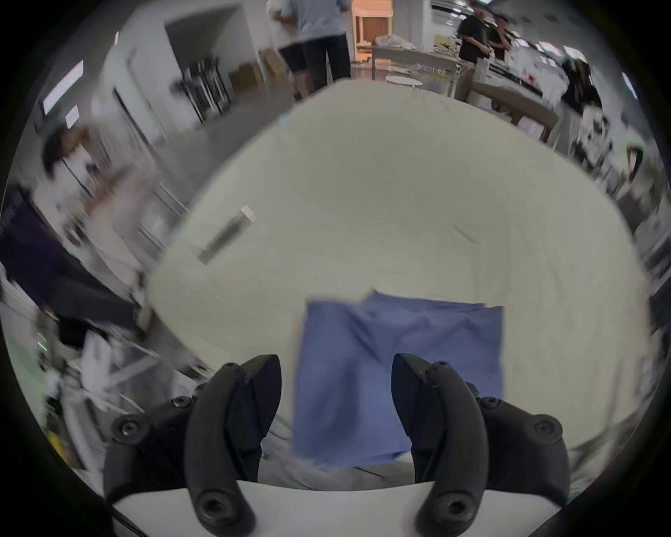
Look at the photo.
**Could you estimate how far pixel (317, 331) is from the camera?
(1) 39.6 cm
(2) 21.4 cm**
(2) 21.4 cm

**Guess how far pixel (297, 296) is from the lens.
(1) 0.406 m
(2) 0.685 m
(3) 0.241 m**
(3) 0.241 m

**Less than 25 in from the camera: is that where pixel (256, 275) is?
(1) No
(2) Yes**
(2) Yes

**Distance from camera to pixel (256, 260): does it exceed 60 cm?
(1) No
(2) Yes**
(1) No

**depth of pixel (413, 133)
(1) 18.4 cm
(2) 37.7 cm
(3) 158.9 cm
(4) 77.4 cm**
(2) 37.7 cm

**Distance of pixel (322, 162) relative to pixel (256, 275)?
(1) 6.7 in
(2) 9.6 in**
(2) 9.6 in

